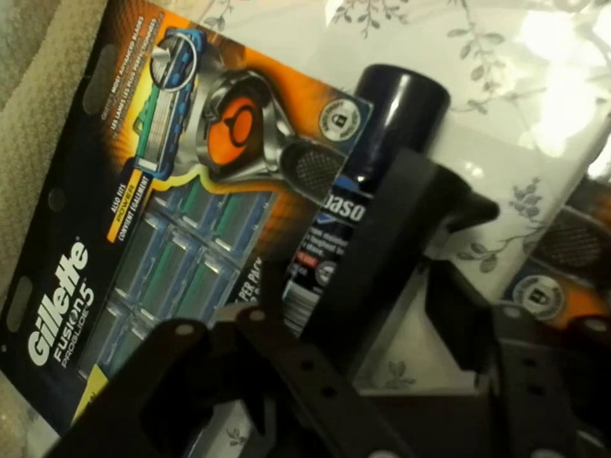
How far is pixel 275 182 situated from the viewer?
17.5cm

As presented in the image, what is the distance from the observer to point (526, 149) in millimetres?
172

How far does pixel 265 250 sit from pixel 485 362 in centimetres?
9.0

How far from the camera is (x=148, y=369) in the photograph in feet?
0.326

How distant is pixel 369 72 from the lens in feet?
0.537

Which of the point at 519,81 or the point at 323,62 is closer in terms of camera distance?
the point at 519,81

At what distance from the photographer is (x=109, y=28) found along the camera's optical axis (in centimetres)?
19.9

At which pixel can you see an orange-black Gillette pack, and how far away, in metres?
(118, 254), 0.203 metres

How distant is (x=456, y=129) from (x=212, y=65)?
0.096m

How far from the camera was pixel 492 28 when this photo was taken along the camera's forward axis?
0.573ft

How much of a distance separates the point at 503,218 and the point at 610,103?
0.049m

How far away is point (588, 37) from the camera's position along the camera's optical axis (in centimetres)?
16.4

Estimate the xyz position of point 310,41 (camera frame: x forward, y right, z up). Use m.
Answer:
(0.199, 0.002, 0.080)

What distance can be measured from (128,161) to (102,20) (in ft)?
0.208

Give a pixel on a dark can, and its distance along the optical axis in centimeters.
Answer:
[404, 101], 15.7 centimeters

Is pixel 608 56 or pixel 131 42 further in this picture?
pixel 131 42

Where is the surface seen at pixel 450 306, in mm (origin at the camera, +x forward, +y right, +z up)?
(150, 45, -24)

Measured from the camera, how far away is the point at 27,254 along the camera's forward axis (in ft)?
0.720

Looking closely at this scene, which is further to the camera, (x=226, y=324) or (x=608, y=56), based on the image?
(x=608, y=56)
